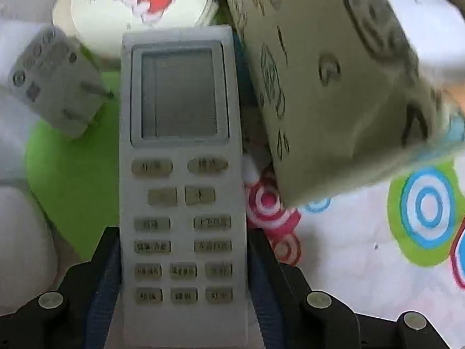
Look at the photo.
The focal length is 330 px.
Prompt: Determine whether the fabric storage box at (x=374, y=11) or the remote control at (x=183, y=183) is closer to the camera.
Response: fabric storage box

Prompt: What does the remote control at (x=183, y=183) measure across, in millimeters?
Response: 43

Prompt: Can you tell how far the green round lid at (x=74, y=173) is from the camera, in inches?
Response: 5.4

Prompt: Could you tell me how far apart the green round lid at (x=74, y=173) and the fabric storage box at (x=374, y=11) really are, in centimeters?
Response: 12.6

